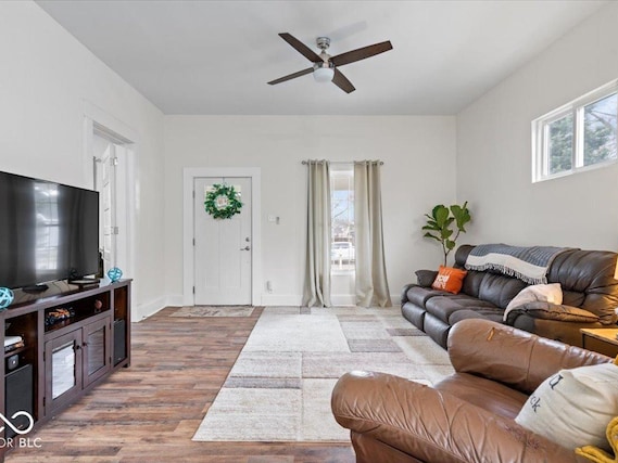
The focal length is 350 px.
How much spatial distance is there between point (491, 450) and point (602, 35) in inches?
137

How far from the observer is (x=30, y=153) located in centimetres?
261

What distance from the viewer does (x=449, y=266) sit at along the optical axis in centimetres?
548

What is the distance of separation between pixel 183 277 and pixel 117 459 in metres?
3.76

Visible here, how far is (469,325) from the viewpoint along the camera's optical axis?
173 centimetres

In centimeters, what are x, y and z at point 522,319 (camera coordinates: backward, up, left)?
(-252, -63, -152)

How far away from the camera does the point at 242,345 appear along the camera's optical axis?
346cm

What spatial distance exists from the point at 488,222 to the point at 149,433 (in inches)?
173

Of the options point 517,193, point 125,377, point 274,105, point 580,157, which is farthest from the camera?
point 274,105

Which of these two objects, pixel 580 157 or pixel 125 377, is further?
pixel 580 157

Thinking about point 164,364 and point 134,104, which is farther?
point 134,104

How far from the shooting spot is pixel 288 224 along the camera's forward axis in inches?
212

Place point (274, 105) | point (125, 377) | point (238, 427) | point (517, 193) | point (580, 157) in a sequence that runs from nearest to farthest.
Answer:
1. point (238, 427)
2. point (125, 377)
3. point (580, 157)
4. point (517, 193)
5. point (274, 105)

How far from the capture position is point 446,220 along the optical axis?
511 centimetres

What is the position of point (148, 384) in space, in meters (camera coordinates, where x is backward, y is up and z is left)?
(-2.57, -1.13, 1.18)

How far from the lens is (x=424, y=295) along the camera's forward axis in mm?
3923

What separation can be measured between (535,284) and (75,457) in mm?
3446

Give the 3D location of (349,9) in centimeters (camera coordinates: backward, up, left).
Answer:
(-281, 178, -32)

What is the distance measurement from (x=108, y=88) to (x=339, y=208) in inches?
133

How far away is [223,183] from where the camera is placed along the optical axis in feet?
17.6

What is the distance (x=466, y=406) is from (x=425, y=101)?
4.70 metres

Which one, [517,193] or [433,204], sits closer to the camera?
[517,193]

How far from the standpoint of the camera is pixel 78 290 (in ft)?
7.90
